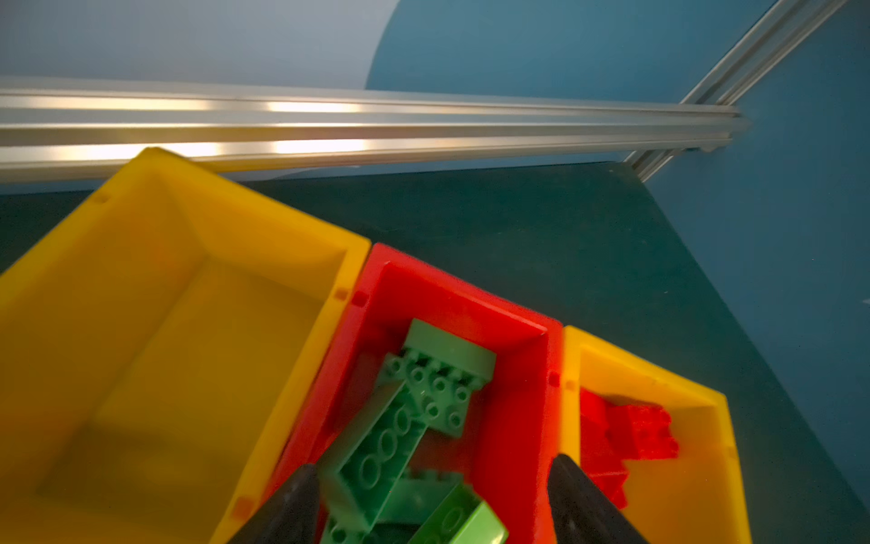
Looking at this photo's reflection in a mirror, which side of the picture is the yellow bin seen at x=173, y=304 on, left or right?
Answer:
Right
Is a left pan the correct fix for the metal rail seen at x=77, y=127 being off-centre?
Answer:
Yes
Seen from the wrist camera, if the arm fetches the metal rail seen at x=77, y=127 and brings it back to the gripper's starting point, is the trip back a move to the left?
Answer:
No
